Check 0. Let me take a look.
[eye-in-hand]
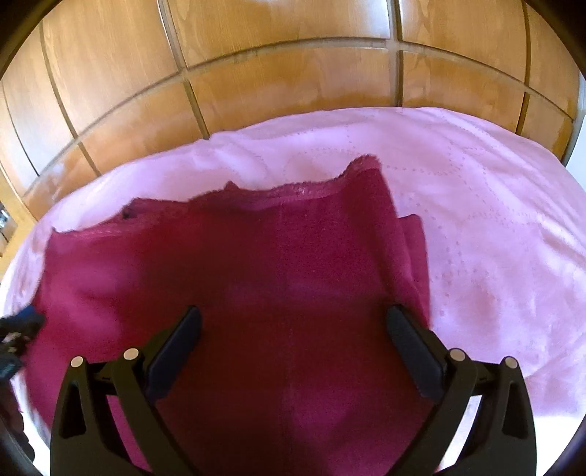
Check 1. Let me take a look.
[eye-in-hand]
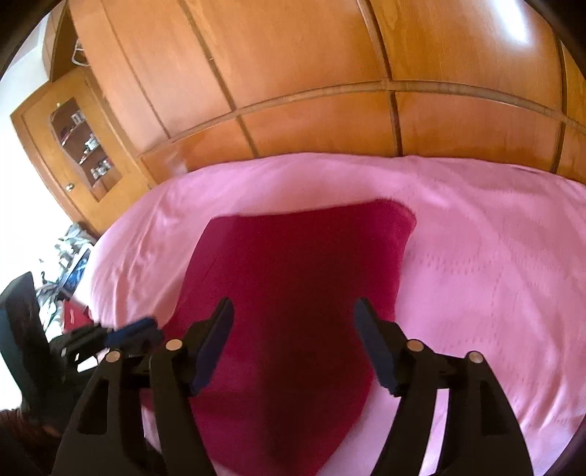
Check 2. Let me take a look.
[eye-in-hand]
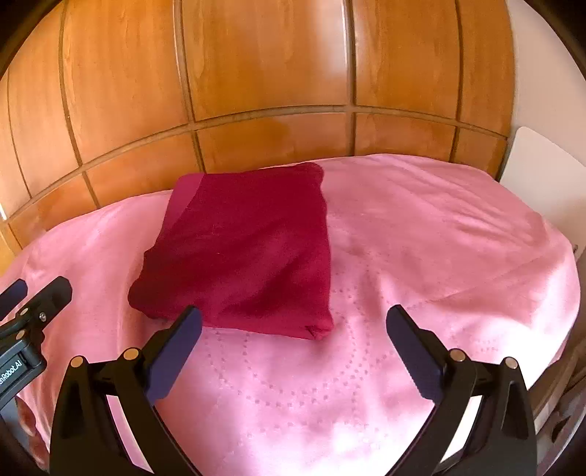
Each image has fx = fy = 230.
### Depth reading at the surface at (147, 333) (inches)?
Roughly 8.0 in.

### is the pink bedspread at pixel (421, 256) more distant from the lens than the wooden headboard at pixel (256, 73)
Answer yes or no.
No.

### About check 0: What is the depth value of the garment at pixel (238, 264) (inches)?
Roughly 5.0 in.

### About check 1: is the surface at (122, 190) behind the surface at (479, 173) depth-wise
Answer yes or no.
Yes.

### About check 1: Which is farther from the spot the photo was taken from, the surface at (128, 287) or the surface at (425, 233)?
The surface at (128, 287).

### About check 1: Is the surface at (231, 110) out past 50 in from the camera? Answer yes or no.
No.

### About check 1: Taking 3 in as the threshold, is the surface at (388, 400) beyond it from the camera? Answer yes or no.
Yes.

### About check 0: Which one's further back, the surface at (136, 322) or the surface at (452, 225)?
The surface at (452, 225).

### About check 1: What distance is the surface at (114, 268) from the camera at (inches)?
Roughly 18.2 in.

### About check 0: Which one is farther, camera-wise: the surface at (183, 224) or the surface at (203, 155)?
The surface at (203, 155).

